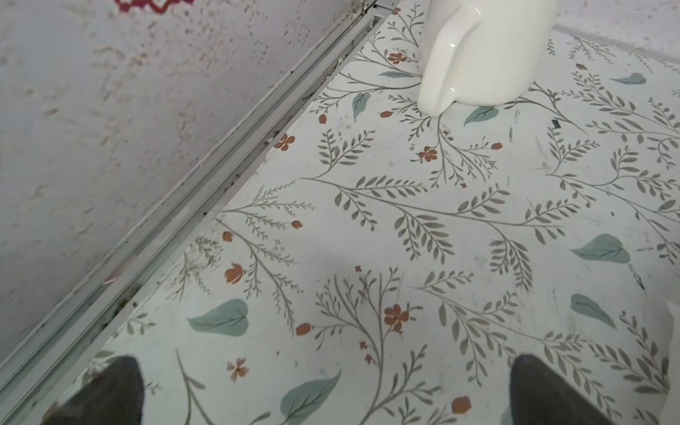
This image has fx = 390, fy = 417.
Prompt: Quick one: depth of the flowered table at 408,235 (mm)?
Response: 243 millimetres

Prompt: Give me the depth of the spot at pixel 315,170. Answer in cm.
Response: 27 centimetres

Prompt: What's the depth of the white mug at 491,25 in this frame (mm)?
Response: 237 millimetres

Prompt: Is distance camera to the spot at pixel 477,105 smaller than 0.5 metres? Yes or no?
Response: Yes

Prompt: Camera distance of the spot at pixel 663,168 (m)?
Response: 0.26 metres

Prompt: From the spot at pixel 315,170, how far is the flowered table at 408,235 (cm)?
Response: 8 centimetres

